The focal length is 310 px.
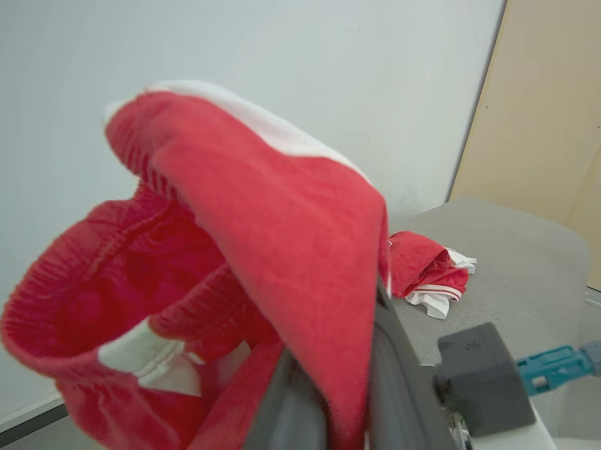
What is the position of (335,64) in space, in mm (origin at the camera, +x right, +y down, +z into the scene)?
(97, -434, 829)

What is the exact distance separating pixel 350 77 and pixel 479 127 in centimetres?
99.6

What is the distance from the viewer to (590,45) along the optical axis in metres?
1.106

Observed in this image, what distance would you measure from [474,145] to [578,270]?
95.2cm

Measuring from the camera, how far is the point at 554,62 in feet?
3.971

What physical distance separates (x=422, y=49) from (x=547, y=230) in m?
0.782

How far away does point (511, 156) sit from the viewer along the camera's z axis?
141.2cm

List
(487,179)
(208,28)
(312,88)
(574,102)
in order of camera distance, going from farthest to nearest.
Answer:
(487,179) → (574,102) → (312,88) → (208,28)

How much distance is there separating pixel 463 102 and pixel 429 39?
484 mm

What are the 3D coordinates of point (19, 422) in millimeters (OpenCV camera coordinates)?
(-550, 386, 607)

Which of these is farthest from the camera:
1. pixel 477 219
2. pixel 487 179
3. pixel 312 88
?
pixel 487 179

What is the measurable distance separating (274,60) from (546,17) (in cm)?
133.1

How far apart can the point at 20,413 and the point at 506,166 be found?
75.30 inches

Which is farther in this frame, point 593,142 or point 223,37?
point 593,142

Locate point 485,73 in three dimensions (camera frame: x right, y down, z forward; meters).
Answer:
(0.930, -0.771, 1.450)

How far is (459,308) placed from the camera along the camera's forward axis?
0.552m

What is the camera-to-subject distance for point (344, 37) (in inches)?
32.17

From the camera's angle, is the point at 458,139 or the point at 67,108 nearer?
the point at 67,108

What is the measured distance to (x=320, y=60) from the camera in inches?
31.22

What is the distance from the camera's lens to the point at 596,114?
3.738 ft

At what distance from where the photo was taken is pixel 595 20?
1.076m

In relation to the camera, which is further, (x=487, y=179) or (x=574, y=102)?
(x=487, y=179)

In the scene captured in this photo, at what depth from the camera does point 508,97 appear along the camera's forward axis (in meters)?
1.371
